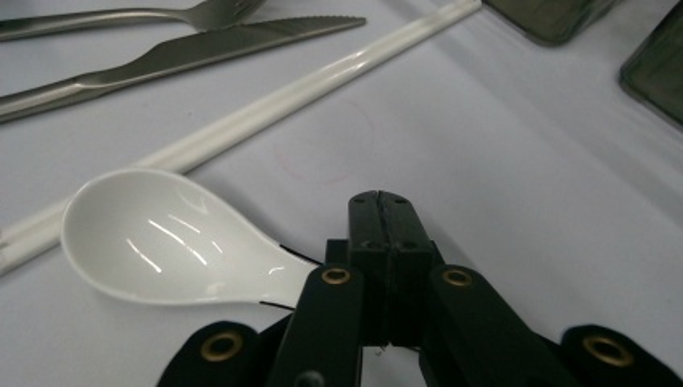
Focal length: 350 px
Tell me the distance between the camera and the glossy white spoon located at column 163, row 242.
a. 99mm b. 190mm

a

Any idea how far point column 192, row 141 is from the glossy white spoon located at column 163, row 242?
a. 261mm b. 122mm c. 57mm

c

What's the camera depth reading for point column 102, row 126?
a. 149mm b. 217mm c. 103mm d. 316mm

a

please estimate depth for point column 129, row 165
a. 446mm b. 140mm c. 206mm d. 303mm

b

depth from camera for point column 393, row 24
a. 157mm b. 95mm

a

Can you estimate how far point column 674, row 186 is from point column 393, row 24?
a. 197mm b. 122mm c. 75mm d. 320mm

b

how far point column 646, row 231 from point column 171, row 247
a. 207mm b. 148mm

b

